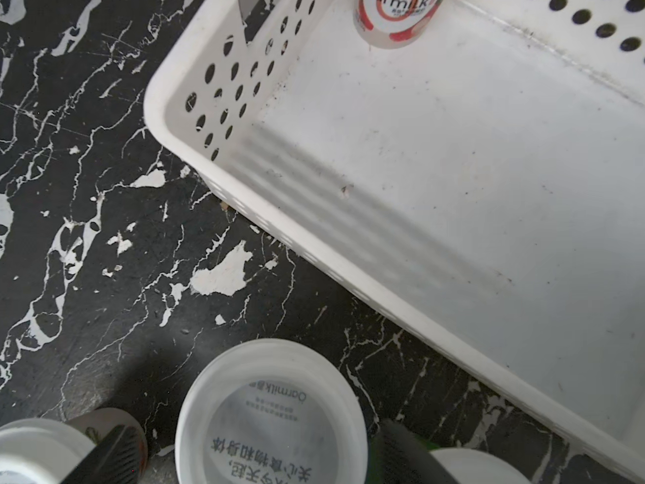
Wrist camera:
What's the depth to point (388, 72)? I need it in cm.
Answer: 22.9 centimetres
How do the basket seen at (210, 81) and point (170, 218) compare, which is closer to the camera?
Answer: The basket seen at (210, 81)
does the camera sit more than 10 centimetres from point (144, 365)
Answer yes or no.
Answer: Yes
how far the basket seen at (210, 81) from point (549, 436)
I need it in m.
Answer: 0.251 metres
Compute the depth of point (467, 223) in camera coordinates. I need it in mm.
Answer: 220 millimetres
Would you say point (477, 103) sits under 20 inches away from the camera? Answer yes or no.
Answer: Yes
